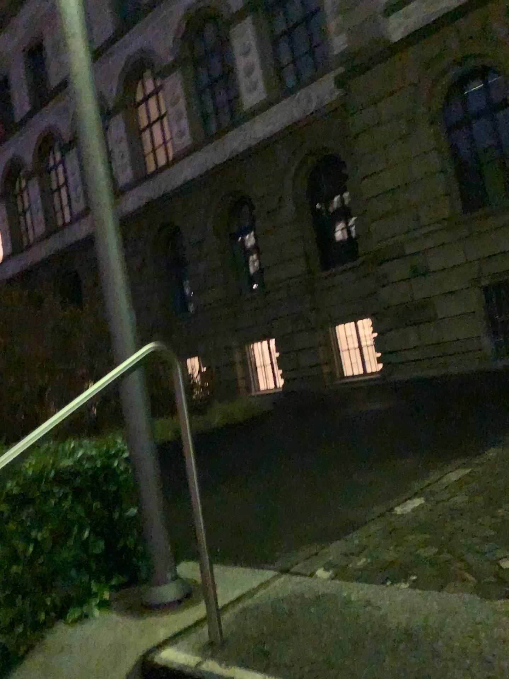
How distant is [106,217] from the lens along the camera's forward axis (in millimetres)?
2318

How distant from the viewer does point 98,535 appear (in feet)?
8.14

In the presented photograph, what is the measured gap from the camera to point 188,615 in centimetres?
209

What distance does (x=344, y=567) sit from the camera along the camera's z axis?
2270 mm

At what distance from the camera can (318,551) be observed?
2533 millimetres

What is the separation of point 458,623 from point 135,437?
133cm

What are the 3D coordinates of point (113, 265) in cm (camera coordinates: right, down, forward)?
(-58, -28, 234)

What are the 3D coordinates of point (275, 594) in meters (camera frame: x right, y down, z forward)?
(0.08, 0.99, 2.14)

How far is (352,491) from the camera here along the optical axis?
140 inches

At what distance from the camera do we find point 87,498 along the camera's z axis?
8.22ft

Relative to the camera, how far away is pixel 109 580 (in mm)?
2469

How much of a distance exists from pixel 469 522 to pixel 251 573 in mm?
980

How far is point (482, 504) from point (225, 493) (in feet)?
6.95

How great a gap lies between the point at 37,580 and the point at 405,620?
56.1 inches

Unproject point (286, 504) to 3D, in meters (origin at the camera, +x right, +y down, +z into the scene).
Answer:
(0.21, 1.09, 3.59)

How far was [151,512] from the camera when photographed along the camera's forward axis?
234 centimetres
